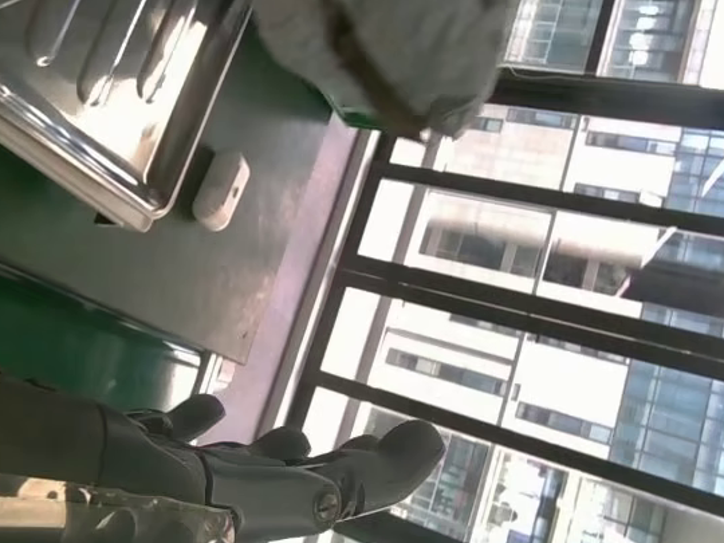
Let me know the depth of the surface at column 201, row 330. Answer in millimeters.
664 mm.
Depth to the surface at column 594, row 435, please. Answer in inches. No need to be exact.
105 in.
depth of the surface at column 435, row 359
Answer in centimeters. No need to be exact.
290 cm.
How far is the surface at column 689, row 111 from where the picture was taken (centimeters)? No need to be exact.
291 cm.
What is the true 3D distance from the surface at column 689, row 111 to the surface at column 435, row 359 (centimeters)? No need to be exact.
165 cm.
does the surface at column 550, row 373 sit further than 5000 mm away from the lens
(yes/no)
No.
